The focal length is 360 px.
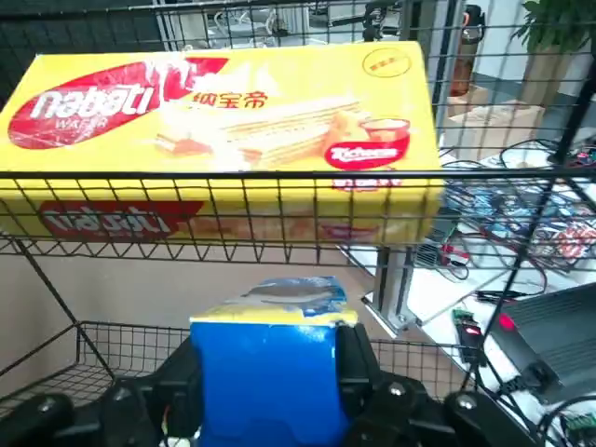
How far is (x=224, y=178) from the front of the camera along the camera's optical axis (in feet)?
0.41

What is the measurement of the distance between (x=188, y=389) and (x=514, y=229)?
72.5cm

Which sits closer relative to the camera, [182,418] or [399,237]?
[182,418]

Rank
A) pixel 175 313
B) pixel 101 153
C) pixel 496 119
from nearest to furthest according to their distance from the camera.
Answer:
pixel 101 153, pixel 175 313, pixel 496 119

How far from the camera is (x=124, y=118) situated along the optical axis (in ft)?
0.53

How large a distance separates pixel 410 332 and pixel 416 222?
446 millimetres

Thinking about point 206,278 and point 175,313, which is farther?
point 206,278

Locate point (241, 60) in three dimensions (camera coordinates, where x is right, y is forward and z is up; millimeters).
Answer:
(-28, 172, 80)

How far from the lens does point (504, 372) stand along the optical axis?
18.83 inches

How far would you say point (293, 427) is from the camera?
0.11 m

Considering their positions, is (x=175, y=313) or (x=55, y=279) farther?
(x=55, y=279)

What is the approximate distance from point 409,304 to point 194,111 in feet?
1.65

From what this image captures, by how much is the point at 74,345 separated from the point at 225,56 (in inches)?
21.59

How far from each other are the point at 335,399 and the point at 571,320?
0.51m

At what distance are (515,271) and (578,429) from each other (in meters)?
0.30

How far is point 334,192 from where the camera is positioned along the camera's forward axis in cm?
12.9

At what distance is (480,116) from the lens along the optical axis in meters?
1.05

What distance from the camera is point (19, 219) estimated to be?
0.15 meters

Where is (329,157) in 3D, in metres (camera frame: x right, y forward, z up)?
(0.011, 0.138, 0.027)

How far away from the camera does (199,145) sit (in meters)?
0.15

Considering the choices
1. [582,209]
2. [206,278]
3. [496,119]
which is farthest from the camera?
[496,119]

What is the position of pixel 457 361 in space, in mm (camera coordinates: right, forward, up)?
(216, 493, -185)

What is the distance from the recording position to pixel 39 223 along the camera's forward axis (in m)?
0.16
